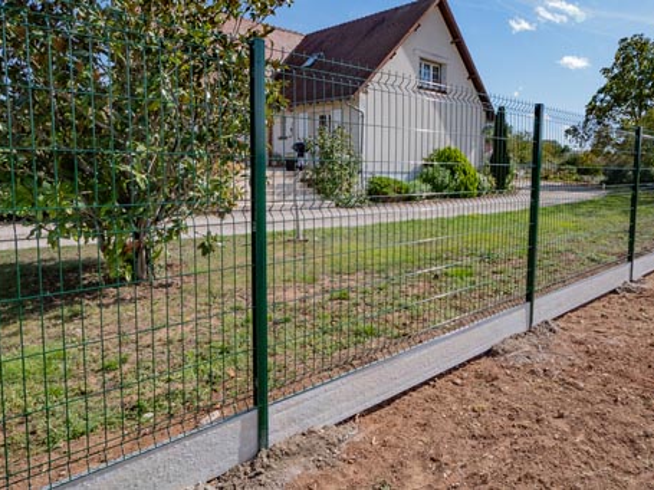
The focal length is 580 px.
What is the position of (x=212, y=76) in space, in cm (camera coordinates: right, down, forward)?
(-75, -113, 406)

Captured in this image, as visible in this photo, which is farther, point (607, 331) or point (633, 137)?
point (633, 137)

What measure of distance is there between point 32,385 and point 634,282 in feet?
21.1

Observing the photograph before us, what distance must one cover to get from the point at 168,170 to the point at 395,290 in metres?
2.56

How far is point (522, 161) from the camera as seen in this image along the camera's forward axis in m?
4.76

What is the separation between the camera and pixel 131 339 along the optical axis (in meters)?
4.66

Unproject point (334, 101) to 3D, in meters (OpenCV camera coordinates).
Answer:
(0.05, -0.82, 3.31)

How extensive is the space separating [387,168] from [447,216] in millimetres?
1264

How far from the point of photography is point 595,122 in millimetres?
6239

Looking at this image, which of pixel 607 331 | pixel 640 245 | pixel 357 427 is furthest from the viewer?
pixel 640 245

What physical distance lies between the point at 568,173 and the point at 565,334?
1681 millimetres

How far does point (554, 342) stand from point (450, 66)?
1882 cm

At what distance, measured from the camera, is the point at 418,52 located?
803 inches

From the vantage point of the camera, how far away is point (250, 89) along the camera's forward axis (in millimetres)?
2913

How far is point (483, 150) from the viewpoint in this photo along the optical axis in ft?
14.8

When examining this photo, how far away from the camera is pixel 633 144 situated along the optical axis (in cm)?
645

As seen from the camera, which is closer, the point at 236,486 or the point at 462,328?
the point at 236,486

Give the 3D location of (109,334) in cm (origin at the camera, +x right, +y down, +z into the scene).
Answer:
(-168, 71, 492)

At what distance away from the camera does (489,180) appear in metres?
4.56

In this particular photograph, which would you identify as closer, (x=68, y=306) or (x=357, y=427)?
(x=357, y=427)

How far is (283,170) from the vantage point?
341 centimetres

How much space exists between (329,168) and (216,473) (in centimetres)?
182

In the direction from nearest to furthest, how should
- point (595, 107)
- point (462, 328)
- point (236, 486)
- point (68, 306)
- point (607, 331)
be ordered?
point (236, 486), point (462, 328), point (607, 331), point (68, 306), point (595, 107)
